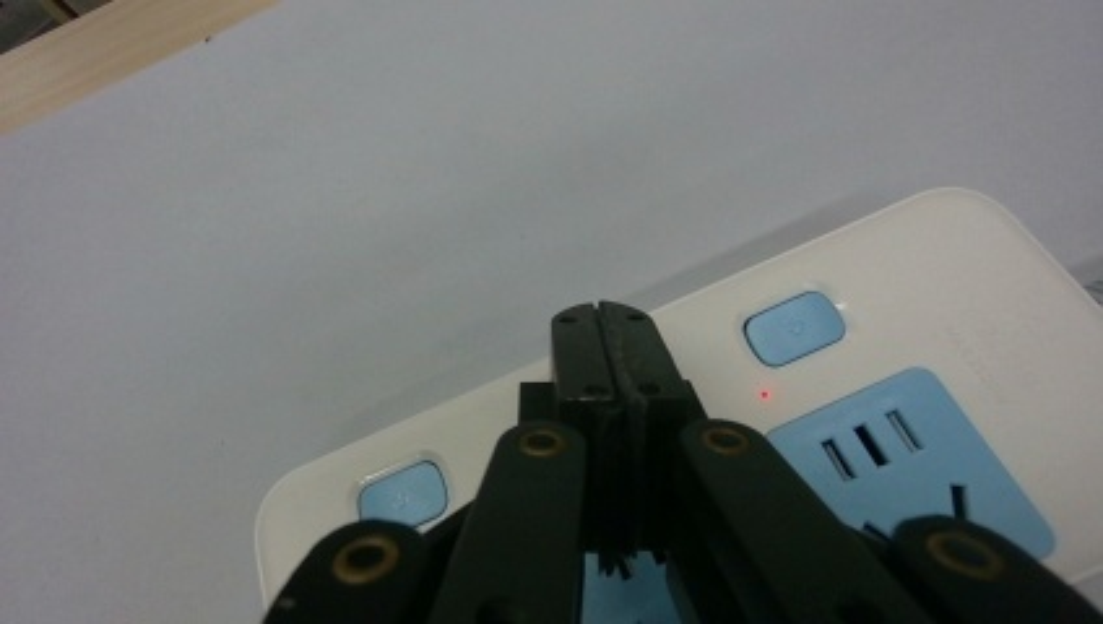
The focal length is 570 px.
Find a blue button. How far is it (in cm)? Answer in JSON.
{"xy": [792, 331], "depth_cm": 11.0}
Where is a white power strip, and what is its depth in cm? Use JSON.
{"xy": [958, 305], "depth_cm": 10.7}
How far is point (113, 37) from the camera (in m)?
0.271
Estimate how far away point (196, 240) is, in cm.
18.4
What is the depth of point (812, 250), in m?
0.116
